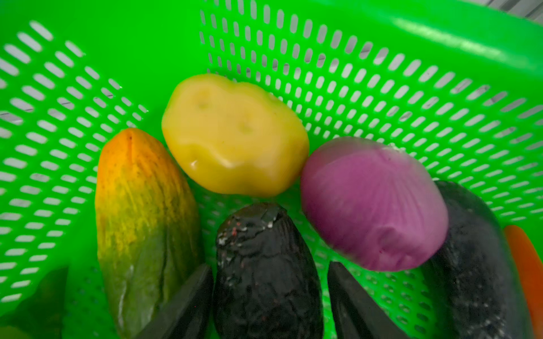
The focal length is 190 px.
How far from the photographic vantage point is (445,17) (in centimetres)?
8.0

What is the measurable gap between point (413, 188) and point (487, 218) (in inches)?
2.40

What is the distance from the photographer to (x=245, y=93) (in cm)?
11.1

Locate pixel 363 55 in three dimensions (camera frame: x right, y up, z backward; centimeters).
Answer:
(5.0, 5.4, -10.0)

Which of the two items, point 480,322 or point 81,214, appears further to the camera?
point 81,214

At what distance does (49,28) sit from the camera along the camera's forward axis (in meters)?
0.094

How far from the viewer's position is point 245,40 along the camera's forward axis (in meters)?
0.115

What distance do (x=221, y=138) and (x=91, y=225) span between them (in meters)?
0.121

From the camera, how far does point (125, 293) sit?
0.087 metres

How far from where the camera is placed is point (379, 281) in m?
0.132

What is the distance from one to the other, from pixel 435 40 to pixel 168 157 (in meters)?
0.145

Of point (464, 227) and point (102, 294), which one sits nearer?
point (464, 227)

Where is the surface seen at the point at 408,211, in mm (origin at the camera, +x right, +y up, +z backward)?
(63, -20, -86)

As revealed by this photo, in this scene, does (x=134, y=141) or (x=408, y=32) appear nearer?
(x=408, y=32)

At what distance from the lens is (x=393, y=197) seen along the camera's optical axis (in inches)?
3.42

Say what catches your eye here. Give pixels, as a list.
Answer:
- dark avocado (264, 273)

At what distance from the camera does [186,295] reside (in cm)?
7.2
